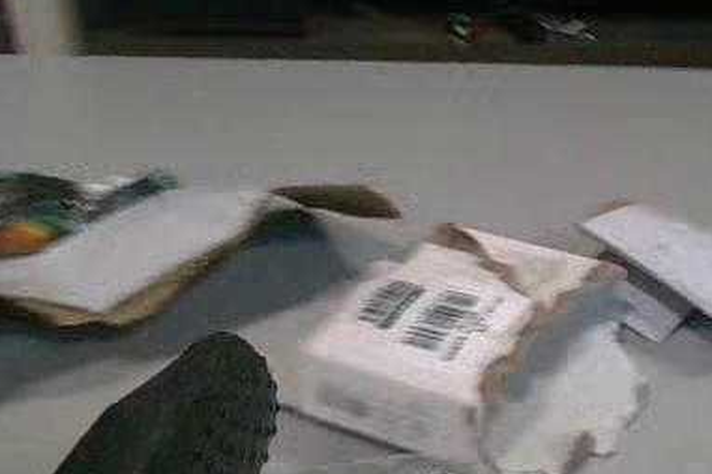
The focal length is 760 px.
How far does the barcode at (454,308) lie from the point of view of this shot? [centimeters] It's roughly 23.5 centimeters from the lens.
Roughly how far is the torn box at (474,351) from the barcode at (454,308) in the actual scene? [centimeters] My estimate is 2.3 centimeters.
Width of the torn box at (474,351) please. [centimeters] Best guess: 10.3 centimeters.
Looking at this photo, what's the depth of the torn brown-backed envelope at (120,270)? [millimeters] The torn brown-backed envelope at (120,270) sits about 272 millimeters away.
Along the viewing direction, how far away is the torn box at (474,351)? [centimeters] 21.7 centimeters.
